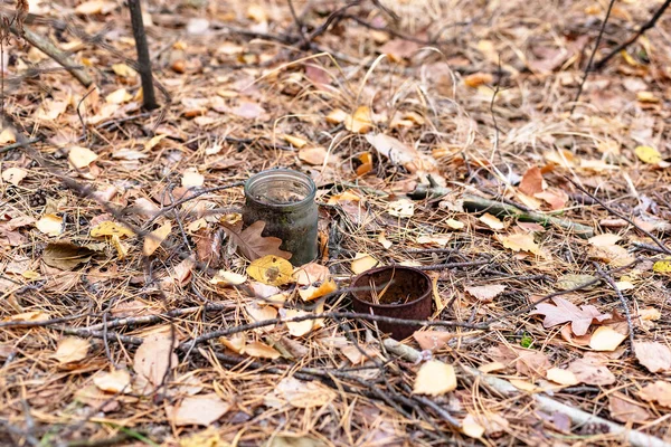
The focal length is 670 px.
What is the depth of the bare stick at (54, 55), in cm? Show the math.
Edges: (14, 27), (91, 84)
Actual size ≈ 41.7 cm
Size in pixels = √((91 - 14)² + (84 - 27)²) = 96 px
Distance from the camera = focal length × actual size / size in pixels = 670 × 41.7 / 96 = 291.0 cm
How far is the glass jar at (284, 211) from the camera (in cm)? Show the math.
Edges: (294, 170), (295, 266)
Actual size ≈ 32.1 cm
Size in pixels = √((295 - 294)² + (266 - 170)²) = 96 px
Distance from the camera = focal length × actual size / size in pixels = 670 × 32.1 / 96 = 224.0 cm
